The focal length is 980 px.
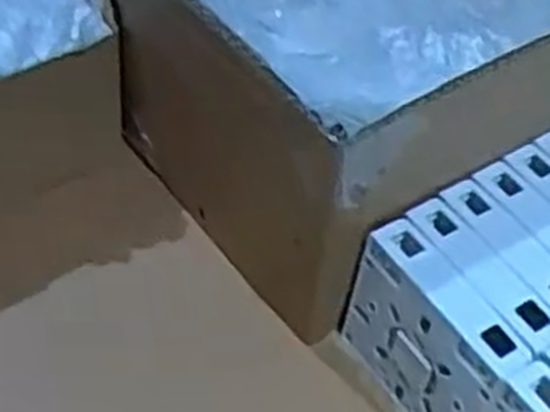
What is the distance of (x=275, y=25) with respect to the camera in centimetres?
59.0

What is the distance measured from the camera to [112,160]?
0.53 m

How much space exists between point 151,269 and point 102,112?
84 mm

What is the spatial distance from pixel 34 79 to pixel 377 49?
203mm

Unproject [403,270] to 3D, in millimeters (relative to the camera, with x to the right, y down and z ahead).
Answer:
(56, 28, 428)

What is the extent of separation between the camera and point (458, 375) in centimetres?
42.4

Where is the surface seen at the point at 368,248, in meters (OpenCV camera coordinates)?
(0.042, 0.019, 0.441)

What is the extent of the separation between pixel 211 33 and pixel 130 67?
10.9cm

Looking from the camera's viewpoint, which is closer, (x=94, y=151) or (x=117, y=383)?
(x=117, y=383)

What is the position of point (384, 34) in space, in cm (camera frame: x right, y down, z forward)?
(6.4, -10.1, 57.1)

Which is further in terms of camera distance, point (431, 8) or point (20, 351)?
point (431, 8)

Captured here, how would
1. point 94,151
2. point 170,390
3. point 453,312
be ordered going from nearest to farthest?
point 453,312
point 170,390
point 94,151

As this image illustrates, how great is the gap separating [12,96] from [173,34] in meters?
0.08

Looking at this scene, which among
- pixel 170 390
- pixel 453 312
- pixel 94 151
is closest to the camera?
pixel 453 312

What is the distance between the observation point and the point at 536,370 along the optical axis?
397 millimetres

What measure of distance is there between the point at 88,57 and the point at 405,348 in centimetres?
20.5

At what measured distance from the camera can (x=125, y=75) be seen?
519mm

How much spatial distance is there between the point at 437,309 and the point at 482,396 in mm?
40

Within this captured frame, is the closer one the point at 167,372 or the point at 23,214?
the point at 167,372

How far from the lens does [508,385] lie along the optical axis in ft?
1.30

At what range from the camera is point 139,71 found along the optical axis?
0.51 metres

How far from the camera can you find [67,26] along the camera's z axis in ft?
1.55

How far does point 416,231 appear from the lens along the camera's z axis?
0.44 meters
